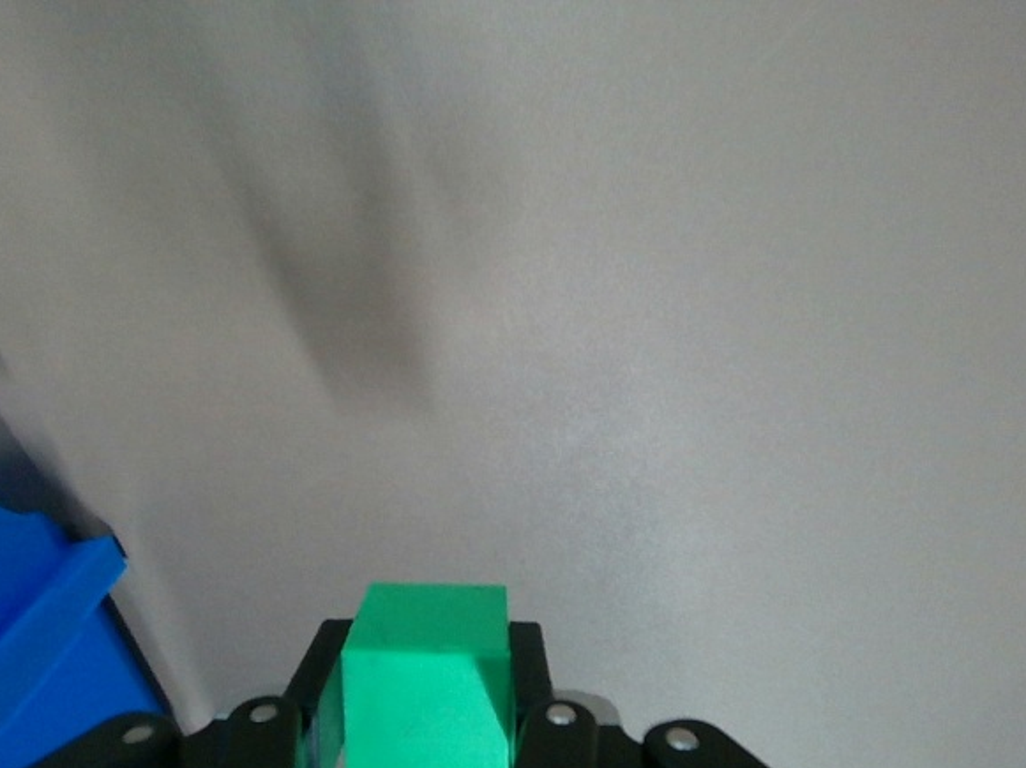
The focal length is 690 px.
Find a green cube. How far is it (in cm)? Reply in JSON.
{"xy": [426, 654], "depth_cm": 13.5}
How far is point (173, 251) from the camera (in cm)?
23.8
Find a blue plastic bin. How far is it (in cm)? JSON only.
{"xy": [18, 661], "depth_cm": 22.1}
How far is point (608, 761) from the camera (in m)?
0.111
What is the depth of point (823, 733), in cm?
33.4
